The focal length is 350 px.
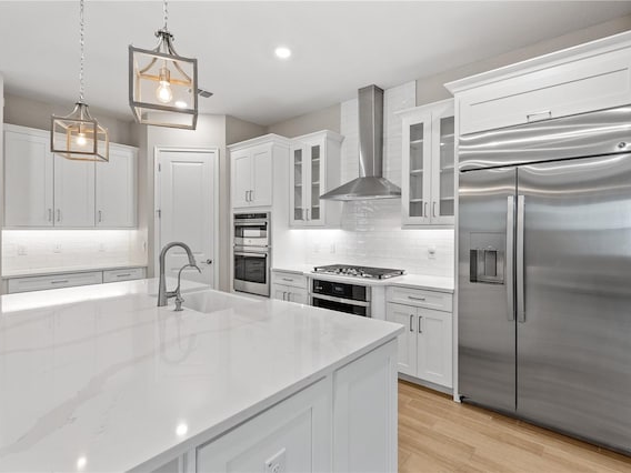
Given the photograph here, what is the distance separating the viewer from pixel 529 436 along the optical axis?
2249 millimetres

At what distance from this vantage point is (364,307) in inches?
126

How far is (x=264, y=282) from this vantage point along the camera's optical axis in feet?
14.0

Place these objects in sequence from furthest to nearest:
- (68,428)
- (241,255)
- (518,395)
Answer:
(241,255) → (518,395) → (68,428)

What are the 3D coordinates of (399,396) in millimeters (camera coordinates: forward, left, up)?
(2815, -691, -1315)

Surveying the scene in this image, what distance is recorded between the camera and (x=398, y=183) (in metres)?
3.73

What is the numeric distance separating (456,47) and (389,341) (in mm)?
2650

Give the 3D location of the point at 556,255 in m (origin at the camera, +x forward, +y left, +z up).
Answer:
(2.23, -1.59, -0.13)

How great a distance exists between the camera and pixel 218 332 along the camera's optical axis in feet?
4.87

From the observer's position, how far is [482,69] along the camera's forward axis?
3110 mm

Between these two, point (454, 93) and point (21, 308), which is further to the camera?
point (454, 93)

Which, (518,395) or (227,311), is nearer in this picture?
(227,311)

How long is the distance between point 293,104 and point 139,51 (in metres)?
3.22

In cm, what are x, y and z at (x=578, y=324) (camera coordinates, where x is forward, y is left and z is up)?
(214, -168, -56)

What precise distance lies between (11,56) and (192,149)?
6.10 feet

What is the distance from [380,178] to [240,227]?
198 cm

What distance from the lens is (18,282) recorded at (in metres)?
3.78

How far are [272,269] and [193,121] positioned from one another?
2750 millimetres

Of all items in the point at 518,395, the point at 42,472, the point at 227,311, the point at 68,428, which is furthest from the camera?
the point at 518,395

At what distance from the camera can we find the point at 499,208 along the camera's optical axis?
97.5 inches

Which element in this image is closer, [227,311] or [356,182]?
[227,311]

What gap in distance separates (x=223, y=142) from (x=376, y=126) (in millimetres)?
2111

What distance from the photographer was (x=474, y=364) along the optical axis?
2.61 m
